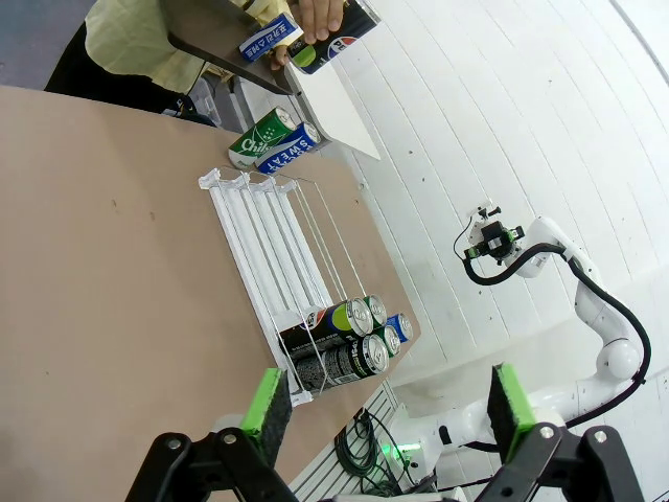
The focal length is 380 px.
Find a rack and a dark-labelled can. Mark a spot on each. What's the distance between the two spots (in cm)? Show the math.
Rack: pixel (275, 260), depth ~ 64.0 cm
Dark-labelled can: pixel (345, 323), depth ~ 49.2 cm
Gap in the image plane ~ 14.0 cm
Depth gap = 64.0 - 49.2 = 14.8 cm
Distance = sqrt(gap in the image plane**2 + depth gap**2) = sqrt(14.0**2 + 14.8**2) = 20.4 cm
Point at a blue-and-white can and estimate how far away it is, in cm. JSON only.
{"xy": [305, 136], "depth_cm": 66.8}
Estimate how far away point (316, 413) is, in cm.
57.6
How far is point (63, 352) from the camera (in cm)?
29.0
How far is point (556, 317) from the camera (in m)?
1.671
